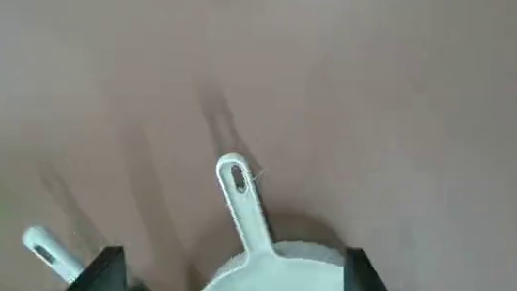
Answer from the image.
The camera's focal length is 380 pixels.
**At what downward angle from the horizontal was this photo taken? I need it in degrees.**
78 degrees.

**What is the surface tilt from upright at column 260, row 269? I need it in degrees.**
66 degrees.

